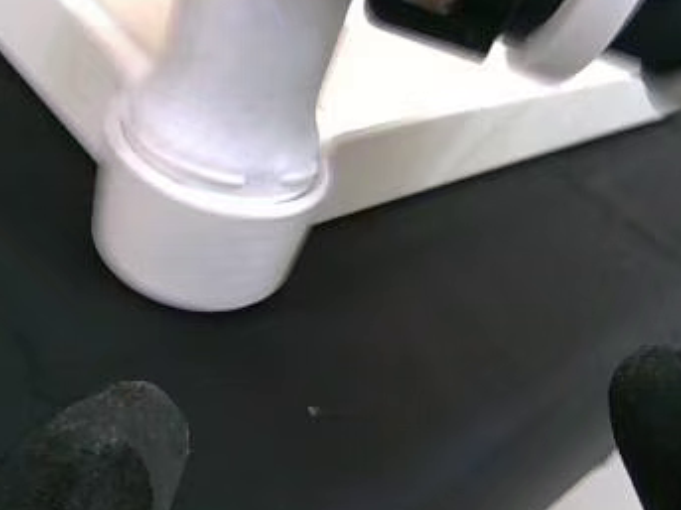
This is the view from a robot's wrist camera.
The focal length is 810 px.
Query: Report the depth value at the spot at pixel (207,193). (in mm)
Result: Depth: 197 millimetres.
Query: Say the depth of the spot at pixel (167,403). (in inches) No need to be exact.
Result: Maybe 4 inches.
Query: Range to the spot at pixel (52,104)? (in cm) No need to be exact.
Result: I'd estimate 25 centimetres.
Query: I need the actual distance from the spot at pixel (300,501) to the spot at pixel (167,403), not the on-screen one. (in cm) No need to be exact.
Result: Somewhere around 10 centimetres.
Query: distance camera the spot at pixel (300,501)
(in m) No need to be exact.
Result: 0.19 metres or so.
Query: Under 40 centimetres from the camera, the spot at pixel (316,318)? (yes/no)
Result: Yes
